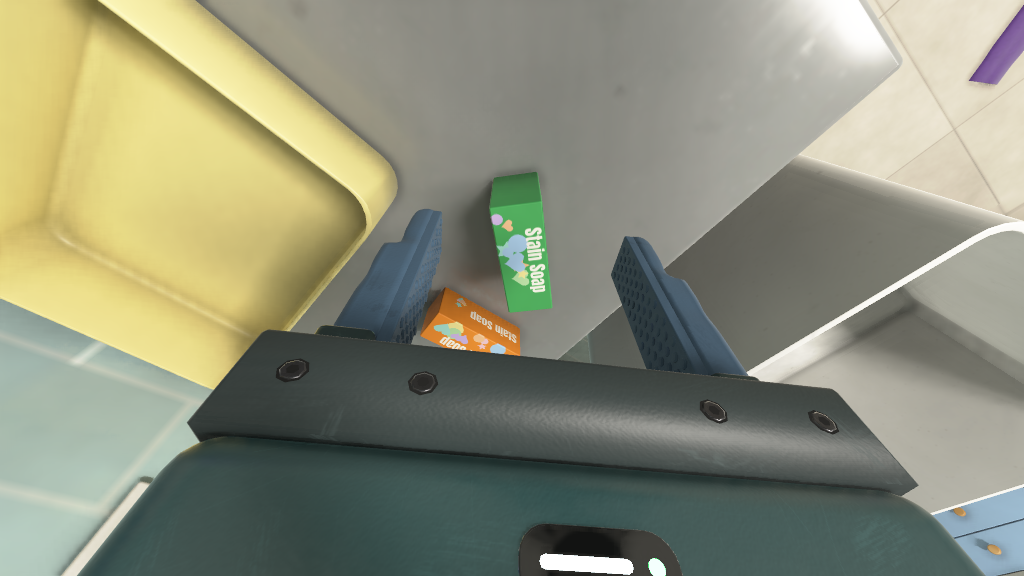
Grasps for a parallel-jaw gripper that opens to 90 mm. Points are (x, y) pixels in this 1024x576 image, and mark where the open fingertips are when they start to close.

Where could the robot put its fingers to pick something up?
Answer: [[486, 246], [558, 237]]

